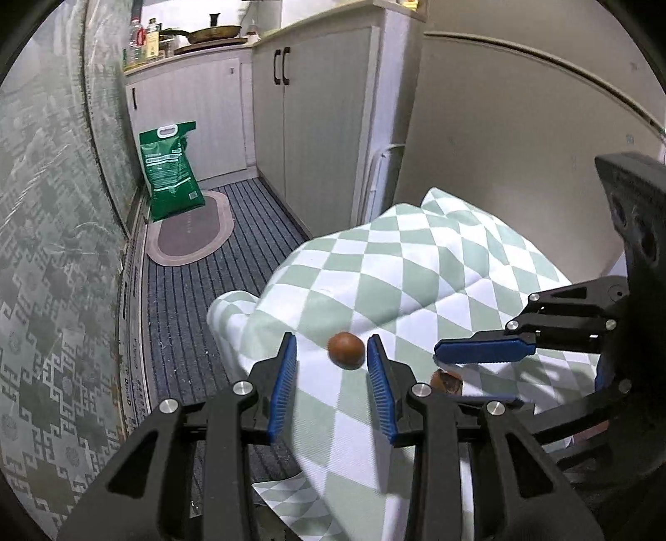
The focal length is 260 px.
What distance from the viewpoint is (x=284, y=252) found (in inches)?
34.00

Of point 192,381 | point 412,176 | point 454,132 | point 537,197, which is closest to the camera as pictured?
point 537,197

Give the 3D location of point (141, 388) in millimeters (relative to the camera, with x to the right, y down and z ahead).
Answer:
(-436, 260, 426)

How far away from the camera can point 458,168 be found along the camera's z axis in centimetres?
35.3

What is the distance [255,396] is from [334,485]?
57 millimetres

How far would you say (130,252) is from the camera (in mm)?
655

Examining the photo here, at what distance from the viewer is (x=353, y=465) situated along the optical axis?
0.091 metres

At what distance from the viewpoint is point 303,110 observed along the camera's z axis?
595mm

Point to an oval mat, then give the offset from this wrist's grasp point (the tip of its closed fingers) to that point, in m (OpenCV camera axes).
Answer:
(190,235), offset (-0.555, -0.193, 0.764)

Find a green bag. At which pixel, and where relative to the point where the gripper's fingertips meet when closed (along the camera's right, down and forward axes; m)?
(171,169), offset (-0.697, -0.502, 0.761)

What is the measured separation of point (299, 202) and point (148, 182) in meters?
0.788

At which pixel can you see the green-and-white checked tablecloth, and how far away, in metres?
(421,266), 0.178 metres

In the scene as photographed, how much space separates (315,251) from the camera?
0.222 metres

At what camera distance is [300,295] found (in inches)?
6.21

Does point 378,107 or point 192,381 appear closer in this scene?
point 378,107

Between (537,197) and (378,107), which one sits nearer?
(537,197)

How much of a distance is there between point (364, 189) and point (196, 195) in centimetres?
86.2

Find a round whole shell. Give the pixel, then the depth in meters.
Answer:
(346,351), 0.132 meters

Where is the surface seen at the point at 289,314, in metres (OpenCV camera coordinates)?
(-0.024, 0.023, 0.146)

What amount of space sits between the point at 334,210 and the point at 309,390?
0.570 m

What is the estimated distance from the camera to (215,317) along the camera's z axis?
200mm
